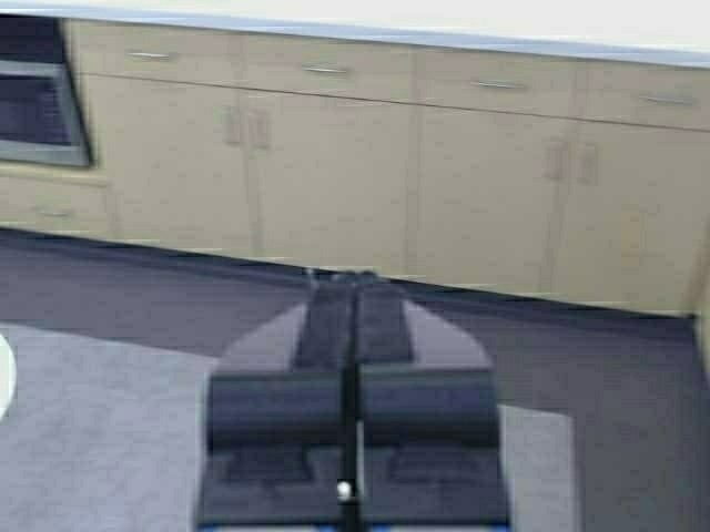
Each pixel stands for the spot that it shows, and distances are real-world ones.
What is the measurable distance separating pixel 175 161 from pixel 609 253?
1.10 m

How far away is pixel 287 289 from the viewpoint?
6.425 ft

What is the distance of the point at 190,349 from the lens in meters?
1.78

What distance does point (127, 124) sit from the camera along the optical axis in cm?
176.2

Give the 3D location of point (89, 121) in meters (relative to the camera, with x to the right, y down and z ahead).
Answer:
(-0.736, -0.313, 1.781)

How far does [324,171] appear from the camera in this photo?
1745mm

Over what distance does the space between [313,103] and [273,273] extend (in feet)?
1.82

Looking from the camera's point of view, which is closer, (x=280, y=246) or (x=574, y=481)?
(x=574, y=481)

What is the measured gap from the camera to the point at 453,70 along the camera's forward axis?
154.5cm

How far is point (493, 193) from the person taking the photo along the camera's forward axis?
170.7 centimetres

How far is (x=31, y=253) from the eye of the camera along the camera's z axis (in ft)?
6.77

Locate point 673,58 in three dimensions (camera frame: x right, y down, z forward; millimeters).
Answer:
(586, -383, 1449)

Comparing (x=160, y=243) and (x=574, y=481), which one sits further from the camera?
(x=160, y=243)

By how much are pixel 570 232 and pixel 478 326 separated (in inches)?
13.49

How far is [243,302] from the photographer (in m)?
1.92

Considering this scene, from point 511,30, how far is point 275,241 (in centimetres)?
80.8

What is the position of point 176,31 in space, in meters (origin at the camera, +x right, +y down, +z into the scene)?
(-0.465, -0.482, 1.599)

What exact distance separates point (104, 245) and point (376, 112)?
978mm

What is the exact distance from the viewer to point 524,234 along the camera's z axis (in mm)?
1762

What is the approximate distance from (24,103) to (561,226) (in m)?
1.37
